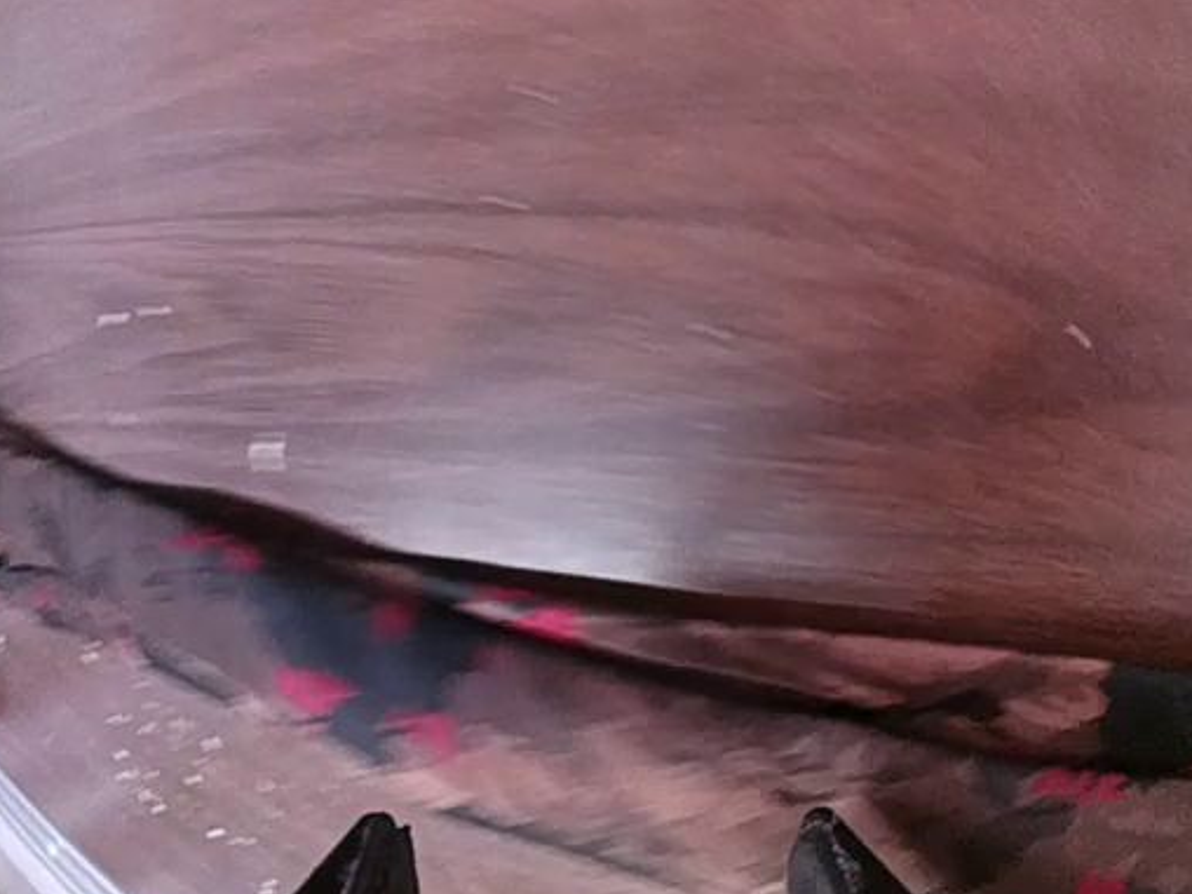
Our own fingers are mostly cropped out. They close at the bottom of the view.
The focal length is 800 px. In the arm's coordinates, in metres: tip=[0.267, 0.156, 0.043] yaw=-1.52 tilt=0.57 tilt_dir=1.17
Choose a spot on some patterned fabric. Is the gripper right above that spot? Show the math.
Patterned fabric: at (1106, 824)
Going straight down, the gripper lands at: (657, 785)
Offset right in the picture ≈ 0.062 m
Offset up in the picture ≈ 0.005 m, ignoring height (the point only appears below the landing spot because of the viewpoint)
Picture right, in the arm's axes = (cos(yaw), sin(yaw)) = (cos(-1.52), sin(-1.52)) = (0.051, -0.999)
Picture up, in the arm's axes = (-sin(yaw), cos(yaw)) = (0.999, 0.051)
Move = offset right · picture right + offset up · picture up = 0.062 · (0.051, -0.999) + 0.005 · (0.999, 0.051) = (0.008, -0.062) m
Target = tip + move = (0.267, 0.156) + (0.008, -0.062) = (0.275, 0.094) m
Distance to move = √(0.008² + (-0.062)²) = 0.063 m
Lined up (within 0.02 m)? 0.063 ≥ 0.02, so no
